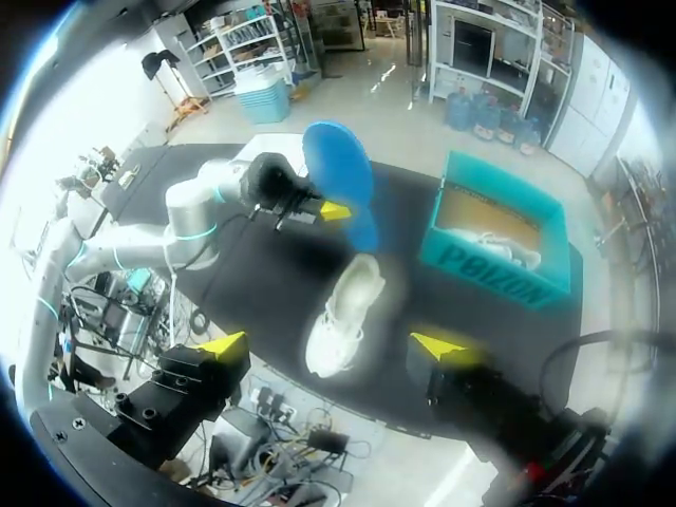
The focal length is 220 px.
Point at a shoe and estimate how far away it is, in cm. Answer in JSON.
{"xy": [336, 335], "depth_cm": 42.0}
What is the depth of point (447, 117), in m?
1.799
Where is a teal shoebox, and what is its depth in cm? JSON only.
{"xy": [482, 200], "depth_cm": 57.1}
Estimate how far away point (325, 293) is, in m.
0.553
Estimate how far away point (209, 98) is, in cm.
347.5
